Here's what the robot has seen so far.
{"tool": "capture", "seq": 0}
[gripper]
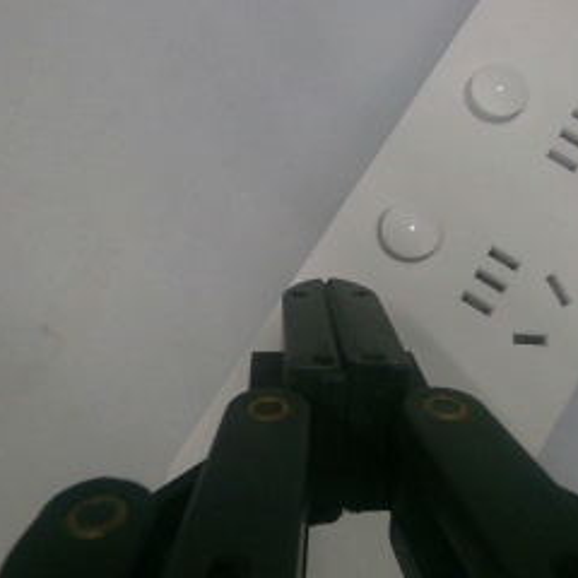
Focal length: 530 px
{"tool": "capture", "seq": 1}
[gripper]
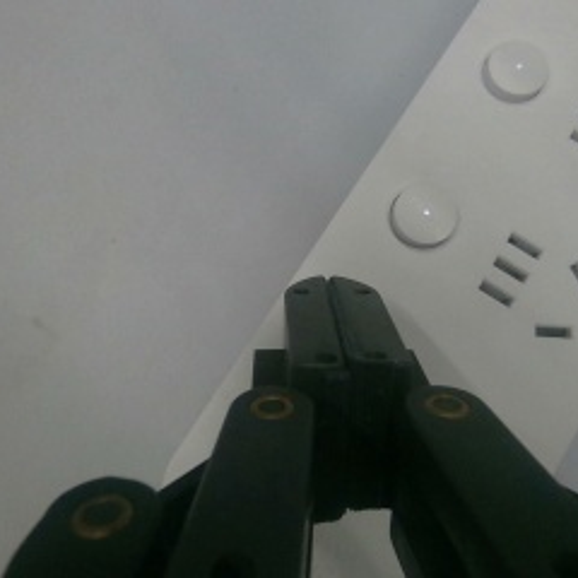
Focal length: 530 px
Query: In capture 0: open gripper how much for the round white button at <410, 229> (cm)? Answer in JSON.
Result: {"answer_cm": 1.5}
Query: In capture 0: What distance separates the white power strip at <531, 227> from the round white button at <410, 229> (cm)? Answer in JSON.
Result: {"answer_cm": 2.9}
